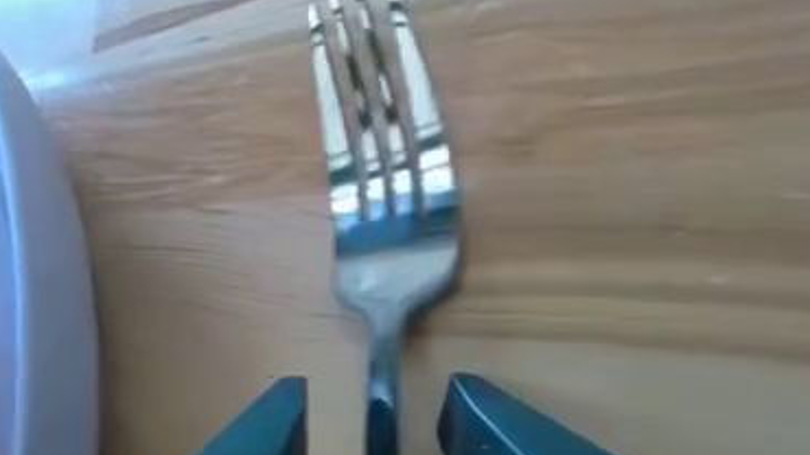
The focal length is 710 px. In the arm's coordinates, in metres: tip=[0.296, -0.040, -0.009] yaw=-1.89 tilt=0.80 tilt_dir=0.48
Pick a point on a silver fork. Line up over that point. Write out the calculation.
Silver fork: pixel (375, 132)
Spot straight below the gripper: (404, 402)
Error right in the picture ≈ -0.006 m
Error up in the picture ≈ 0.047 m
Picture right, in the arm's axes = (cos(yaw), sin(yaw)) = (cos(-1.89), sin(-1.89)) = (-0.314, -0.949)
Picture up, in the arm's axes = (-sin(yaw), cos(yaw)) = (0.949, -0.314)
Move = error right * picture right + error up * picture up = -0.006 * (-0.314, -0.949) + 0.047 * (0.949, -0.314) = (0.046, -0.009) m
Target = tip + move = (0.296, -0.040) + (0.046, -0.009) = (0.342, -0.049) m
Distance to move = sqrt(0.046^2 + (-0.009)^2) = 0.047 m
Lined up to begin with (within 0.02 m)? 0.047 >= 0.02, so no
